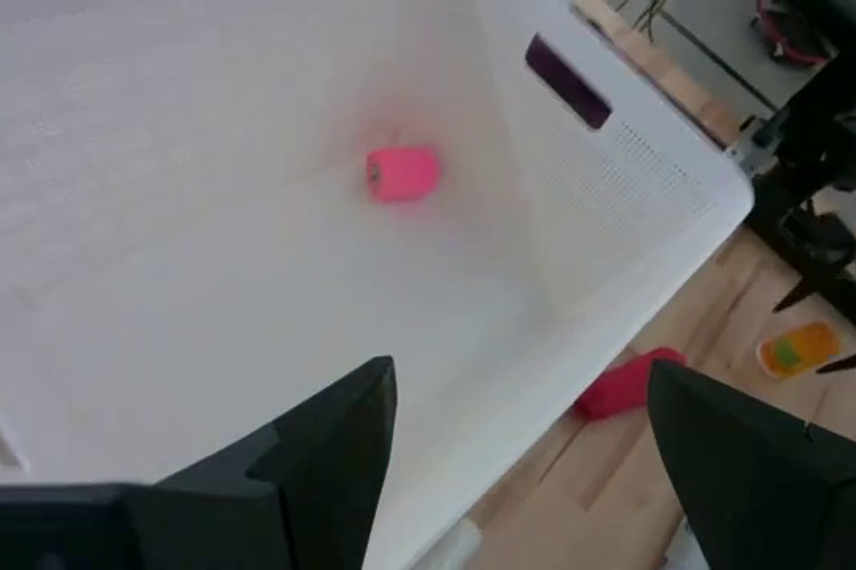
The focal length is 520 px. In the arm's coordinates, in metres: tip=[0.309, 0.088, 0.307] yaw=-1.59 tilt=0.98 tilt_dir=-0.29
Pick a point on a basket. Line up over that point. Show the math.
Basket: pixel (198, 274)
Spot straight below the gripper: (329, 550)
Offset right in the picture ~ -0.135 m
Offset up in the picture ~ 0.194 m
Picture right, in the arm's axes = (cos(yaw), sin(yaw)) = (cos(-1.59), sin(-1.59)) = (-0.019, -1.000)
Picture up, in the arm's axes = (-sin(yaw), cos(yaw)) = (1.000, -0.019)
Move = offset right * picture right + offset up * picture up = -0.135 * (-0.019, -1.000) + 0.194 * (1.000, -0.019) = (0.197, 0.131) m
Goal = tip + move = (0.309, 0.088) + (0.197, 0.131) = (0.506, 0.219) m
Distance to move = sqrt(0.197**2 + 0.131**2) = 0.237 m
Lined up already (within 0.02 m)? 0.237 >= 0.02, so no
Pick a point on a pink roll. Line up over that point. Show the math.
Pink roll: pixel (403, 168)
Spot straight below the gripper: (329, 550)
Offset right in the picture ~ 0.012 m
Offset up in the picture ~ 0.313 m
Picture right, in the arm's axes = (cos(yaw), sin(yaw)) = (cos(-1.59), sin(-1.59)) = (-0.019, -1.000)
Picture up, in the arm's axes = (-sin(yaw), cos(yaw)) = (1.000, -0.019)
Move = offset right * picture right + offset up * picture up = 0.012 * (-0.019, -1.000) + 0.313 * (1.000, -0.019) = (0.313, -0.018) m
Goal = tip + move = (0.309, 0.088) + (0.313, -0.018) = (0.622, 0.070) m
Distance to move = sqrt(0.313**2 + (-0.018)**2) = 0.314 m
Lined up already (within 0.02 m)? 0.314 >= 0.02, so no
